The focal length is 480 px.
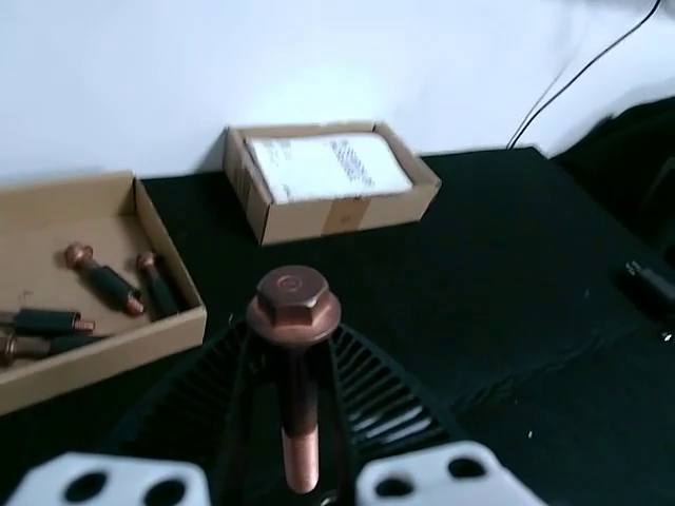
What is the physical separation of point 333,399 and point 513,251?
464 mm

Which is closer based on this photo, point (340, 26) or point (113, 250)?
point (113, 250)

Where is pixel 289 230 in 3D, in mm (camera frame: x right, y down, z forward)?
(-44, -21, 430)

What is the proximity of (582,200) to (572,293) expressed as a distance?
0.619 ft

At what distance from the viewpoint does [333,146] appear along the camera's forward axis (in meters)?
0.497

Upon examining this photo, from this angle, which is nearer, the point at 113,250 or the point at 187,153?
the point at 113,250

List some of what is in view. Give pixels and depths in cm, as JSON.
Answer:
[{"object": "bolt", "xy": [294, 316], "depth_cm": 10.8}]

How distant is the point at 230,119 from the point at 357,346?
0.386 meters

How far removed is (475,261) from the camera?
48.9 cm

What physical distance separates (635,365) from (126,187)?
0.486m

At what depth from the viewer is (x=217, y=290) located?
15.22 inches

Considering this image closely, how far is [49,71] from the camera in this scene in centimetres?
34.6

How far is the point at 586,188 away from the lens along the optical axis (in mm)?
679

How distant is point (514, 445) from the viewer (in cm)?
36.1

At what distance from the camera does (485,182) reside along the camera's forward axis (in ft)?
1.956

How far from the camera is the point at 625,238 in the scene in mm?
591

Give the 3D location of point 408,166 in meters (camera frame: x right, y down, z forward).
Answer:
(0.074, -0.093, 0.503)
